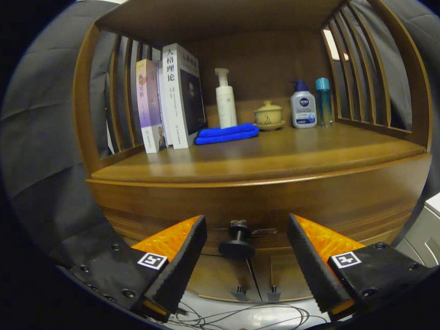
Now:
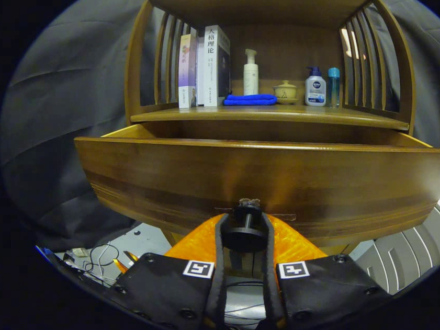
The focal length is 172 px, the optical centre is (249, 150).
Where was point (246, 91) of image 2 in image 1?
[222, 122]
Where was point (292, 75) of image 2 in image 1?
[274, 91]
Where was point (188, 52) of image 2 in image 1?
[145, 83]
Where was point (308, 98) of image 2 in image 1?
[296, 119]
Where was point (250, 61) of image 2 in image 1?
[223, 83]
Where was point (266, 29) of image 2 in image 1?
[236, 40]
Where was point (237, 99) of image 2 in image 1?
[211, 136]
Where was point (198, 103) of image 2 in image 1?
[168, 143]
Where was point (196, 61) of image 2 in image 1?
[158, 92]
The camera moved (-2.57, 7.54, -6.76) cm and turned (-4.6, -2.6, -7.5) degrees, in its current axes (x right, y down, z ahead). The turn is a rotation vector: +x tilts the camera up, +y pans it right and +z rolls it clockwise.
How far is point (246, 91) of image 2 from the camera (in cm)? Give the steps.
Match in image 1: (222, 122)
Lens distortion: too large to triangulate
Estimated depth: about 47.1 cm
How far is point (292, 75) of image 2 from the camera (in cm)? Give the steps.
Match in image 1: (274, 91)
Lens distortion: too large to triangulate
Estimated depth: about 52.1 cm
